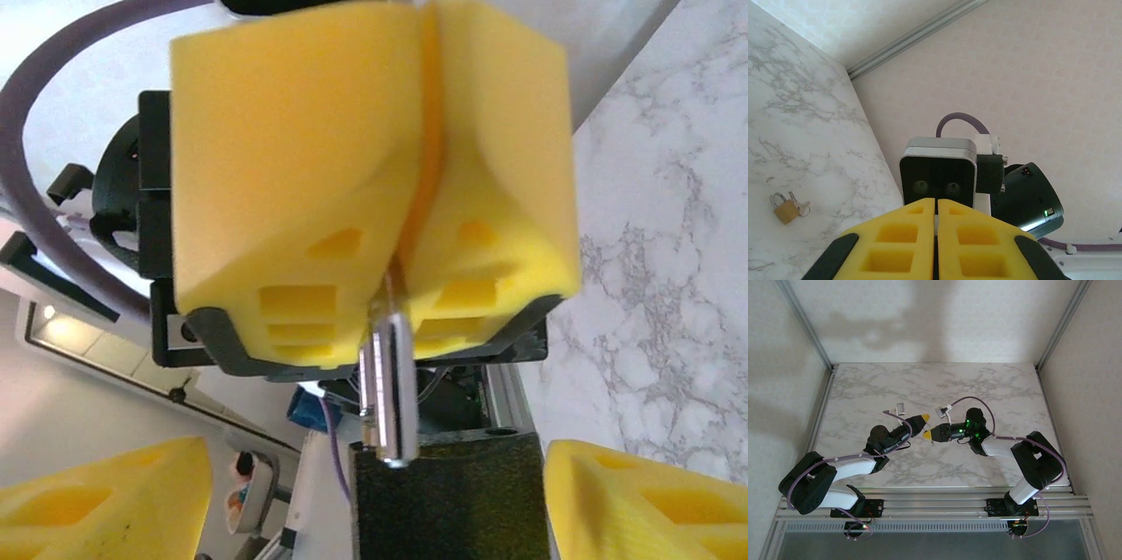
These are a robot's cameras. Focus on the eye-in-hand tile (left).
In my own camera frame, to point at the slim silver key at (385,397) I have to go up.
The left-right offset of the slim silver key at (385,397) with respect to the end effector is 1mm right.
